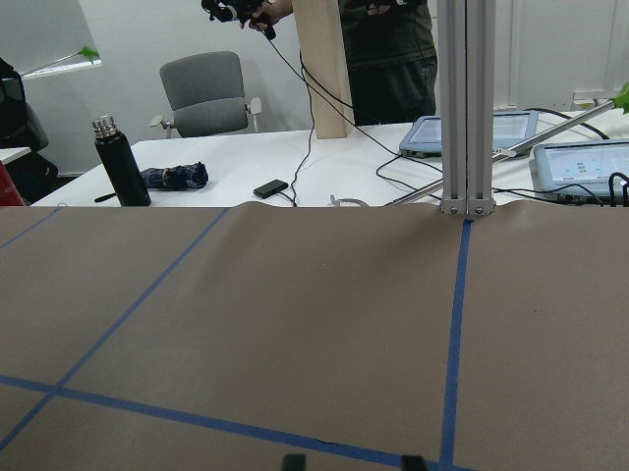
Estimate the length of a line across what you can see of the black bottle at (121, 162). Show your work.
Physical size ~ 6.9 cm
Edges: (105, 169), (133, 157)
Apparent size = sqrt((133 - 105)**2 + (169 - 157)**2) = 30 px
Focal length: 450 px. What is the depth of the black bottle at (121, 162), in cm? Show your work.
Distance from the camera = focal length * physical size / apparent size = 450 * 6.9 / 30 = 103.5 cm
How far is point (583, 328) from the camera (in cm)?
42.5
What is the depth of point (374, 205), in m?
0.924
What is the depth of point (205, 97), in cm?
247.5
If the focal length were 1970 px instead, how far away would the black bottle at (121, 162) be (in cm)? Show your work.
Distance from the camera = focal length * physical size / apparent size = 1970 * 6.9 / 30 = 453.1 cm
